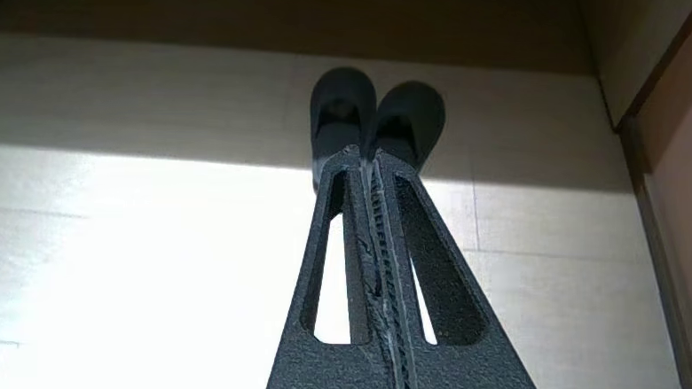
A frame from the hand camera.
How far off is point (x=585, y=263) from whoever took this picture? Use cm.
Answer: Around 83 centimetres.
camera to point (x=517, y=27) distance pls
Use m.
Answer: Point (x=517, y=27) sits about 1.11 metres away.
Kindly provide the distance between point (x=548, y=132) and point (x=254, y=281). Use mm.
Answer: 545 millimetres or so.
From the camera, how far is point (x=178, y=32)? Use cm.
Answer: Maybe 105 centimetres.
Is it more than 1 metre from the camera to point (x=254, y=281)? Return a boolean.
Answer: False
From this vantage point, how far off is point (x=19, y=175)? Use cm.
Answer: I'd say 85 centimetres.
